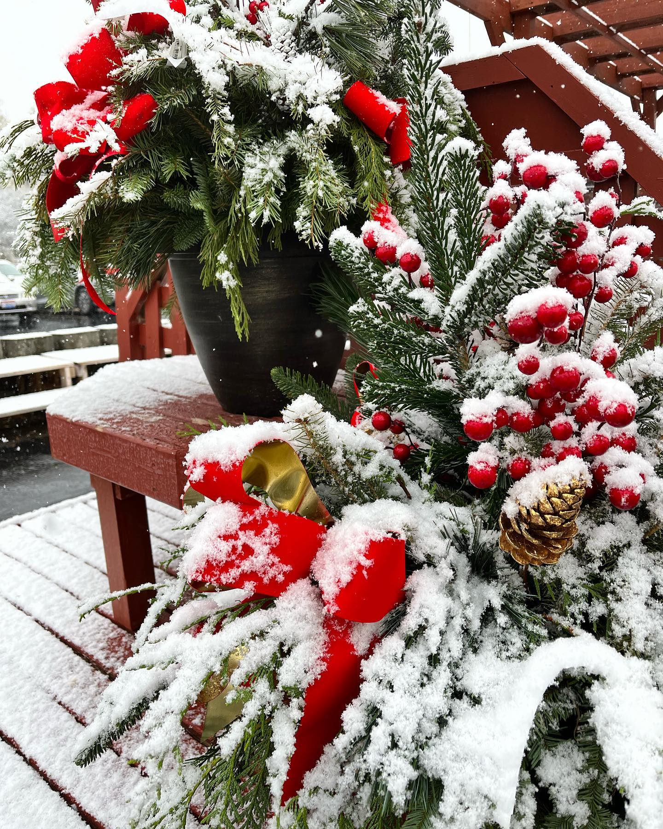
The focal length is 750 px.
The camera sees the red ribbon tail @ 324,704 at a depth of 613 millimetres.
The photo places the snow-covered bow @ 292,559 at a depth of 644 millimetres.
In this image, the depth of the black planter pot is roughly 1119 millimetres.
